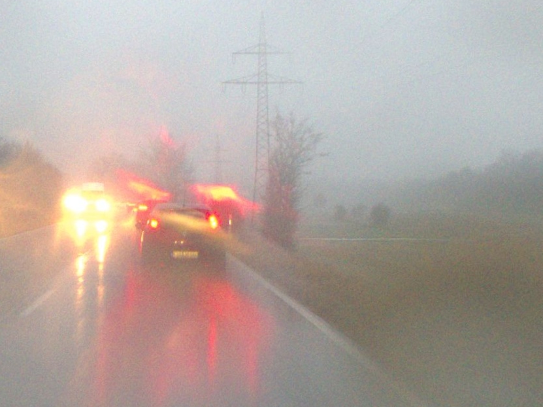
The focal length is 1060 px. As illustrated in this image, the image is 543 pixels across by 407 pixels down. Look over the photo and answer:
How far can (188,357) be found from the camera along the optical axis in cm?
1934

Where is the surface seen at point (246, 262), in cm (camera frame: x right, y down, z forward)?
(-46, 104, 1950)

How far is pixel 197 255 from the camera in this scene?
19518 mm

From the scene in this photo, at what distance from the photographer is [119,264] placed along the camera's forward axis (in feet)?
64.0

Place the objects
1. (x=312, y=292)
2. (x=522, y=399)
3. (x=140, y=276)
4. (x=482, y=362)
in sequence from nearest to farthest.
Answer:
(x=522, y=399) → (x=482, y=362) → (x=312, y=292) → (x=140, y=276)

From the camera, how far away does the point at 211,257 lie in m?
19.7

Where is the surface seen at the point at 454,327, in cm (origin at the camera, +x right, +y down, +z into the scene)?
(221, 144, 1303)

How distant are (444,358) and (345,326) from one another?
130 inches

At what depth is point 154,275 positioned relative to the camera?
1942 cm

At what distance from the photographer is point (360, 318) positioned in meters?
13.8

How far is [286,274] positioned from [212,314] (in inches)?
103

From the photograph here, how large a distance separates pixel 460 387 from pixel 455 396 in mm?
505

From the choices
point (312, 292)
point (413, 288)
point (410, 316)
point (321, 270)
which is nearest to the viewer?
point (410, 316)

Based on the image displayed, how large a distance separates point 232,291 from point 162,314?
1370mm

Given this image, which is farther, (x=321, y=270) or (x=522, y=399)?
(x=321, y=270)

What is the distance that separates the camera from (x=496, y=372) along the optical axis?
980cm

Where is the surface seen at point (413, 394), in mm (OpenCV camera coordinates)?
(1148, 1475, 8673)

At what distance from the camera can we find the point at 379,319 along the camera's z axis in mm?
13701

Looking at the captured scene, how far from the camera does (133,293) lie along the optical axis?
19272 millimetres

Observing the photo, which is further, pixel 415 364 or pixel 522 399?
pixel 415 364

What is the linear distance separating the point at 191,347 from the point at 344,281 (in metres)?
3.37

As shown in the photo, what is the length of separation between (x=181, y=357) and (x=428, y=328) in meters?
7.95

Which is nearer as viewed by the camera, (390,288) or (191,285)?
(390,288)
